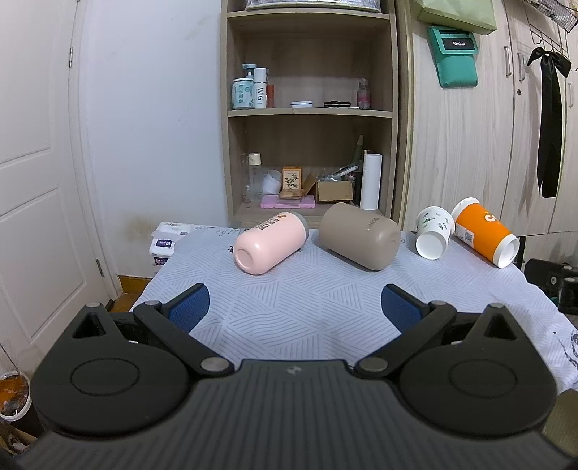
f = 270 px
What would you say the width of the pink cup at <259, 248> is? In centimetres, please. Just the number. 5.8
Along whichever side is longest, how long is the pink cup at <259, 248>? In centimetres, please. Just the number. 11.9
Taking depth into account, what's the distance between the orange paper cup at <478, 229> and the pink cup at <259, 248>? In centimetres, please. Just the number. 36.4
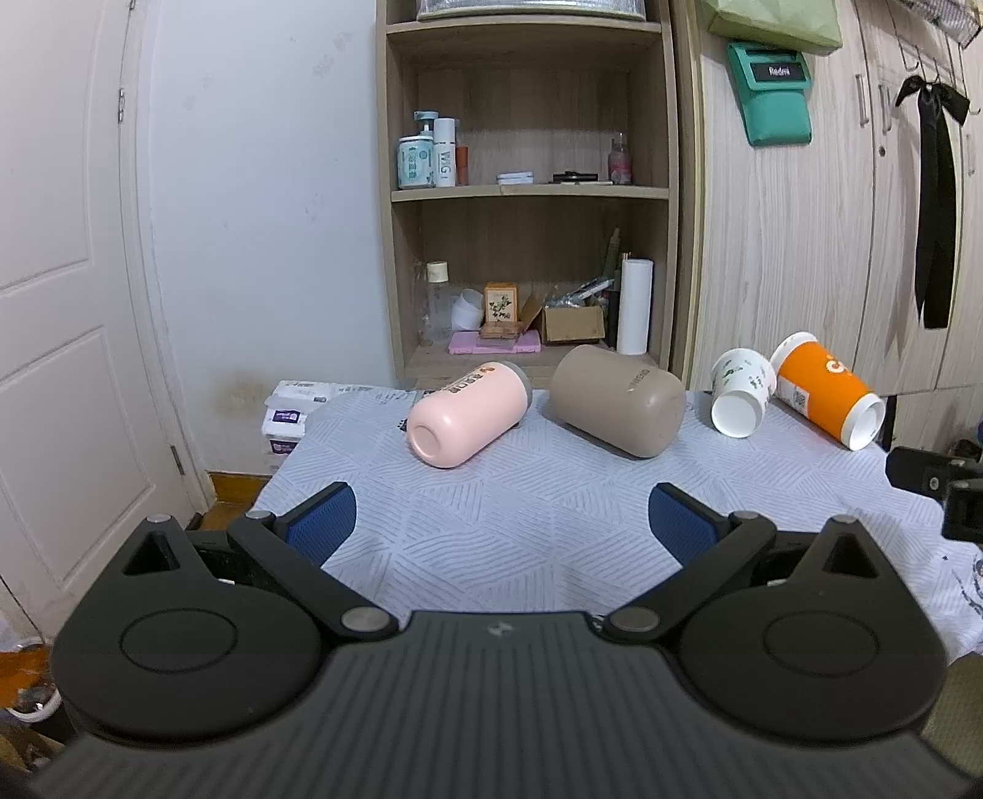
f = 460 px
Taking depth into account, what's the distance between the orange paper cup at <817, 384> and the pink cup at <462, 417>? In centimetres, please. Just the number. 35.6
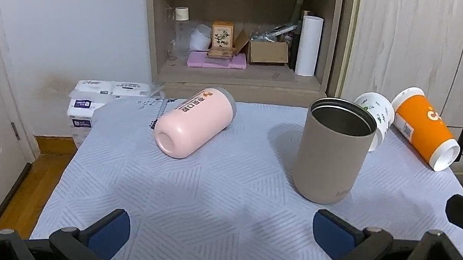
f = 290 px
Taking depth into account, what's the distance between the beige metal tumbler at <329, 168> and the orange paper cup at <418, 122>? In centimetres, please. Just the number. 24.0
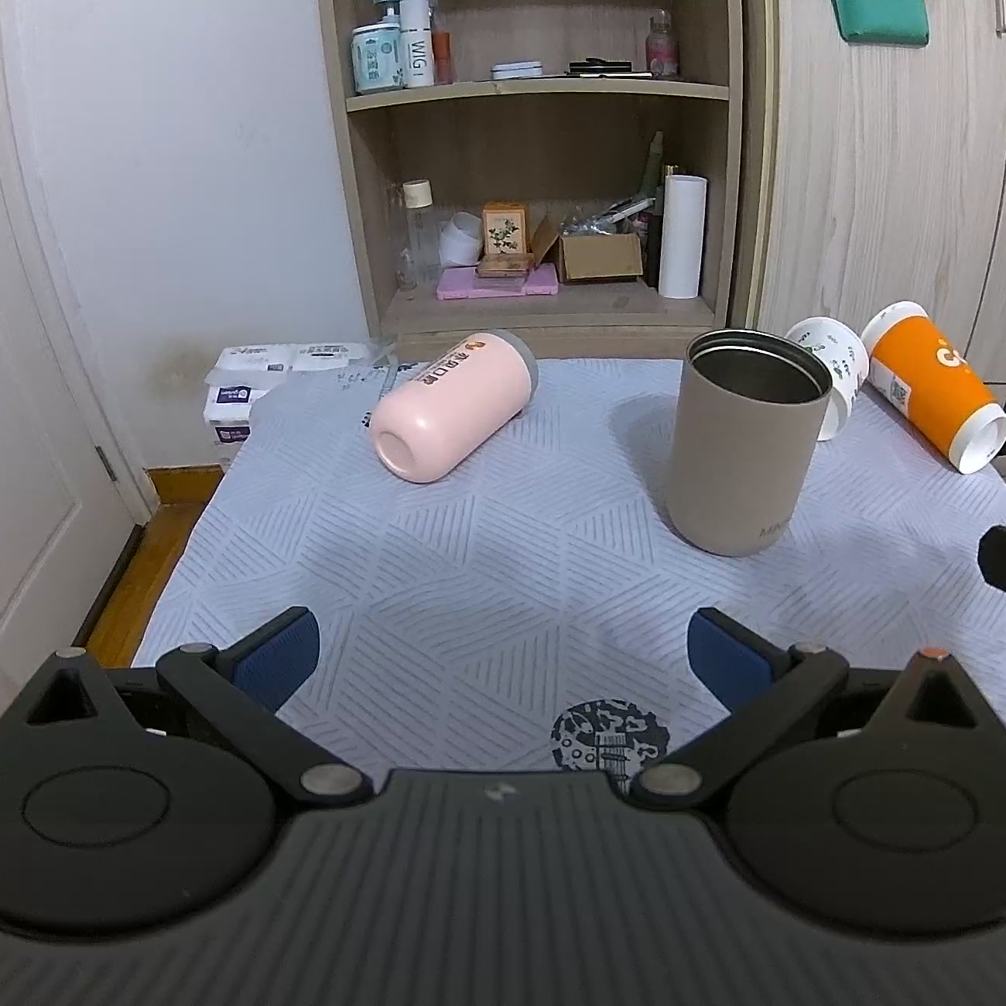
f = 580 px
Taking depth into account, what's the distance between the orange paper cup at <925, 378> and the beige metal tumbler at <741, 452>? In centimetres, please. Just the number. 24.0
